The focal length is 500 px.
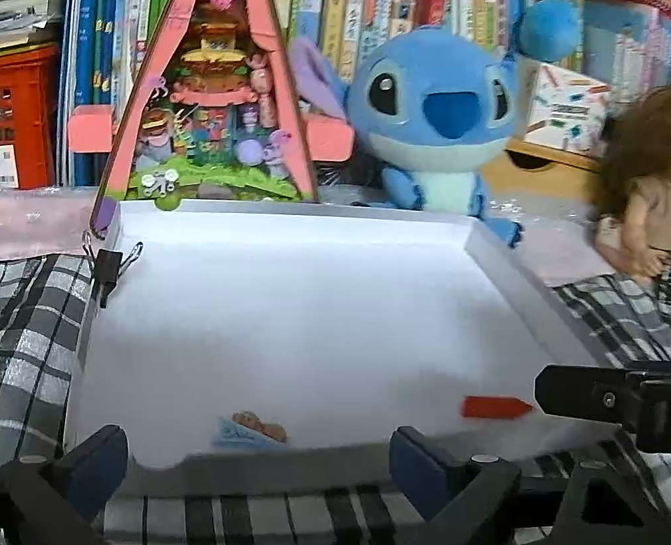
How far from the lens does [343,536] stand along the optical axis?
0.616 feet

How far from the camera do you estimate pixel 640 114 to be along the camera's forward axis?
18.45 inches

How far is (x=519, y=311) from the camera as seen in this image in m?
0.360

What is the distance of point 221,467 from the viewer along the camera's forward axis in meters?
0.179

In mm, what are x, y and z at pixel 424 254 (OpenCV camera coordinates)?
(73, -15, 404)

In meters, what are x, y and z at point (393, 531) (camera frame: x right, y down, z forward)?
(0.028, 0.110, 0.193)

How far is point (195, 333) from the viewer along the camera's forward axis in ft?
0.895

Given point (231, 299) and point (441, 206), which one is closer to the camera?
point (231, 299)

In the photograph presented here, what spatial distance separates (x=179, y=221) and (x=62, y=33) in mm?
222

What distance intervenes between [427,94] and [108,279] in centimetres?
26.2

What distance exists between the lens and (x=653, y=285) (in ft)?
1.519

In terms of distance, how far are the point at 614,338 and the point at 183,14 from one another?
1.276 feet

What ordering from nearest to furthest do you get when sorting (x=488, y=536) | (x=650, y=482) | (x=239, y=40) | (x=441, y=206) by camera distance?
1. (x=488, y=536)
2. (x=650, y=482)
3. (x=239, y=40)
4. (x=441, y=206)

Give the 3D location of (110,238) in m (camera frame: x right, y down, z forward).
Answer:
(-0.147, -0.024, 0.304)

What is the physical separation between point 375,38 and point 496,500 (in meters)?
0.477

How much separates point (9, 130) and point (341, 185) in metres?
0.320

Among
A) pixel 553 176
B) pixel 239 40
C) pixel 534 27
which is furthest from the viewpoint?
pixel 553 176

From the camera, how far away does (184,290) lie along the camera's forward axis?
303 millimetres

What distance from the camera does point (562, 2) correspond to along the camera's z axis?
0.464m

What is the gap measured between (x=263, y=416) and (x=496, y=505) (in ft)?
0.567

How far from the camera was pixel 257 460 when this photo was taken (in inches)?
7.19

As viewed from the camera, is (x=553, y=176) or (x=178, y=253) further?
(x=553, y=176)

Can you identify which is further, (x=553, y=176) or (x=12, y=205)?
(x=553, y=176)
